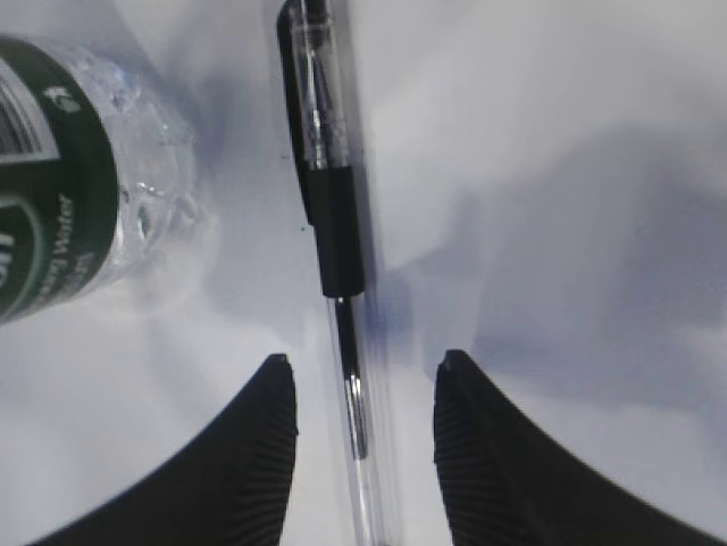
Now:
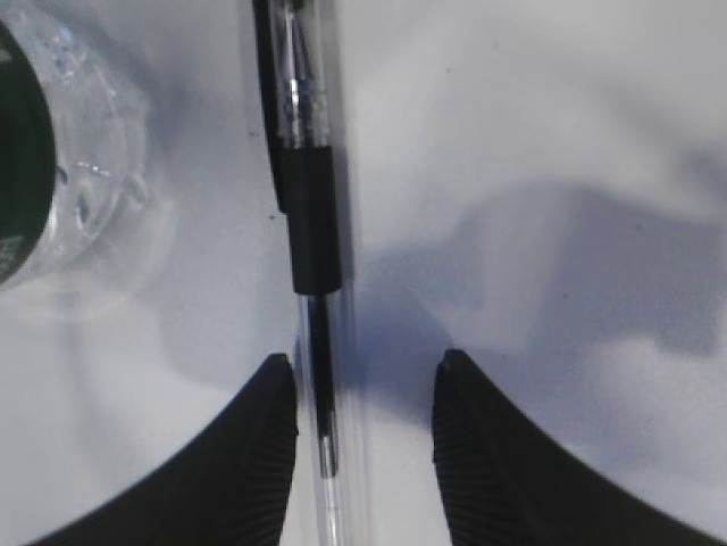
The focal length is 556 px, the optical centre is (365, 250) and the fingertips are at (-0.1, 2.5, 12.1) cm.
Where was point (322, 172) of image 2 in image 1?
[343, 189]
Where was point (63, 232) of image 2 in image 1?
[128, 244]
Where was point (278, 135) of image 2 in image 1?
[304, 159]
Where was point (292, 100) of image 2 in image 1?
[315, 128]
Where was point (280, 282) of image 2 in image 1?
[313, 284]
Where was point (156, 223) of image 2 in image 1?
[205, 235]
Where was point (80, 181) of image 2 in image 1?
[139, 200]
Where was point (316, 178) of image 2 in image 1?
[337, 194]
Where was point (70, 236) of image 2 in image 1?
[134, 247]
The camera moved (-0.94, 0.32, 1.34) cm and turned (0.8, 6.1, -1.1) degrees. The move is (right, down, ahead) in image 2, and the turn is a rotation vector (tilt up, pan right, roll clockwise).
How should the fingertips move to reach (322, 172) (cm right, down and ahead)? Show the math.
Match in image 1: (343, 189)
Lens distortion: small
Without the rotation = (343, 189) rotated by (-0.8, -6.1, 1.1) degrees = (284, 195)
Parallax in x = 284 - 322 = -38 px
Pixels from centre = 284 - 365 = -81 px
Depth = (focal length * move right - pixels from centre * move ahead) / parallax = (556 * (-0.94) - (-81) * 1.34) / (-38) = (-522.64 - (-108.54)) / (-38) = -414.1 / (-38) = 10.9 cm
Right of the camera = (x - centre x) * depth / focal length = (322 - 365) * 10.9 / 556 = -0.8 cm
Down from the camera = (y - centre y) * depth / focal length = (172 - 250) * 10.9 / 556 = -1.5 cm
From the fingertips = (right, down, depth) - fingertips = (-0.8, -1.5, 10.9) - (-0.1, 2.5, 12.1) = (-0.7, -4.0, -1.2) cm
If I closed now, would that point be between the fingertips? no
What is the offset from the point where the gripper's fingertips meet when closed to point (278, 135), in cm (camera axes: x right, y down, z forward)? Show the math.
Match in image 1: (304, 159)
Lens distortion: small
Without the rotation = (304, 159) rotated by (-0.8, -6.1, 1.1) degrees = (245, 164)
Parallax in x = 245 - 278 = -33 px
Pixels from centre = 245 - 365 = -120 px
Depth = (focal length * move right - pixels from centre * move ahead) / parallax = (556 * (-0.94) - (-120) * 1.34) / (-33) = (-522.64 - (-160.8)) / (-33) = -361.84 / (-33) = 11.0 cm
Right of the camera = (x - centre x) * depth / focal length = (278 - 365) * 11.0 / 556 = -1.7 cm
Down from the camera = (y - centre y) * depth / focal length = (135 - 250) * 11.0 / 556 = -2.3 cm
From the fingertips = (right, down, depth) - fingertips = (-1.7, -2.3, 11.0) - (-0.1, 2.5, 12.1) = (-1.6, -4.8, -1.1) cm
If I closed now, would that point be between the fingertips? no
